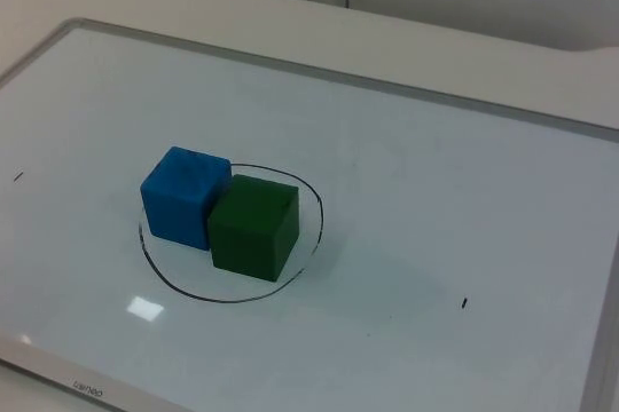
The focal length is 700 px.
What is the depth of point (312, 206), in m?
0.55
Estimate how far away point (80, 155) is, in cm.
61.3
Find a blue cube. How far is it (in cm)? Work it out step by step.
Location: (187, 181)
Edges: (169, 240), (194, 152)
Size in the image = sqrt((194 - 169)**2 + (240 - 152)**2) = 91 px
Physical size ~ 6.8 cm
Depth = focal length * physical size / size in the image = 700 * 6.8 / 91 = 52.3 cm
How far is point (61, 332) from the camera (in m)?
0.48
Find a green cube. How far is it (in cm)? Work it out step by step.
Location: (253, 227)
Edges: (243, 272), (263, 179)
Size in the image = sqrt((263 - 243)**2 + (272 - 179)**2) = 95 px
Physical size ~ 6.7 cm
Depth = focal length * physical size / size in the image = 700 * 6.7 / 95 = 49.4 cm
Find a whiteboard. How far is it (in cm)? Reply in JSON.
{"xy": [414, 378], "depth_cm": 44.0}
